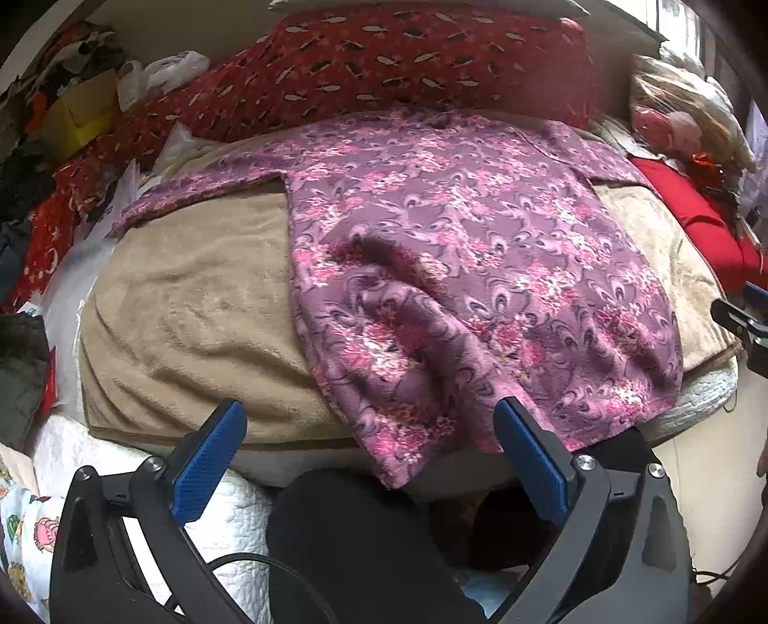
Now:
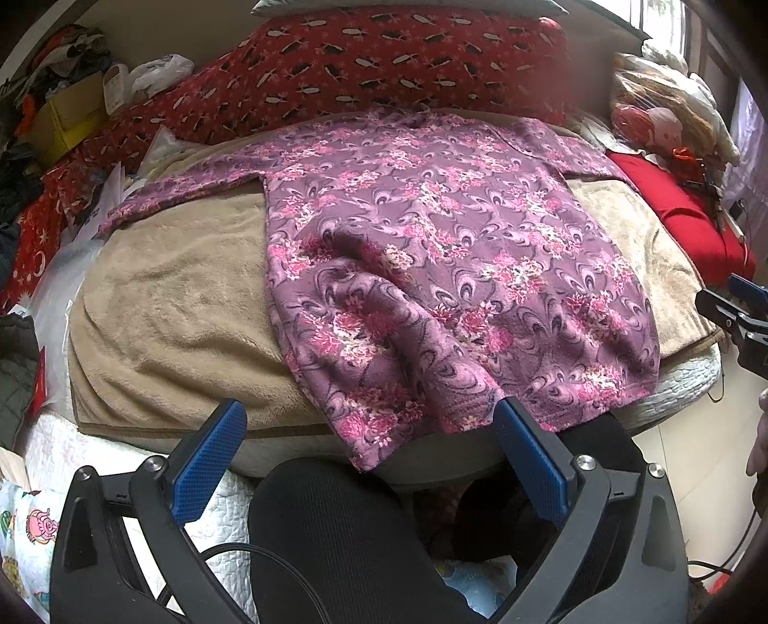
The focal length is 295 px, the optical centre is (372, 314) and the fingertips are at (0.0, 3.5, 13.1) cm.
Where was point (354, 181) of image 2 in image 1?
[381, 182]
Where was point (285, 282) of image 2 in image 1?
[312, 289]
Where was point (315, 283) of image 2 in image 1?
[344, 291]
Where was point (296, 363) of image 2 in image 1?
[324, 376]
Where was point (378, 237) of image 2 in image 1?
[411, 244]
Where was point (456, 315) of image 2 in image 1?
[491, 327]
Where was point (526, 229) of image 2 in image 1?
[558, 237]
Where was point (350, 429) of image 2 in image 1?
[380, 446]
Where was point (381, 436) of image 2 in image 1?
[411, 452]
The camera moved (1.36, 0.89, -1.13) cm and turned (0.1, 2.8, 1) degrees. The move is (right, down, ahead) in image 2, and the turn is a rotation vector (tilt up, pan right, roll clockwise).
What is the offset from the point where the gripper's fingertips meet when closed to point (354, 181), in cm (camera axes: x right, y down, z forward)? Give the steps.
In image 1: (381, 182)
Lens distortion: too large to triangulate
Depth ≈ 32.0 cm
Right of the camera ≈ -2.0 cm
Down from the camera ≈ -15.6 cm
Offset = (right, down, depth) − fingertips = (-2.0, -15.6, 32.0) − (0.0, 3.5, 13.1) = (-2.0, -19.1, 18.9) cm
Would the fingertips close on that exact spot? no
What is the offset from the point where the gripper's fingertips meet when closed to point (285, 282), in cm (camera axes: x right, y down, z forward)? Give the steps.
In image 1: (312, 289)
Lens distortion: too large to triangulate
Depth ≈ 24.3 cm
Right of the camera ≈ -7.4 cm
Down from the camera ≈ -2.8 cm
Offset = (right, down, depth) − fingertips = (-7.4, -2.8, 24.3) − (0.0, 3.5, 13.1) = (-7.4, -6.3, 11.2) cm
Would the fingertips close on that exact spot? no
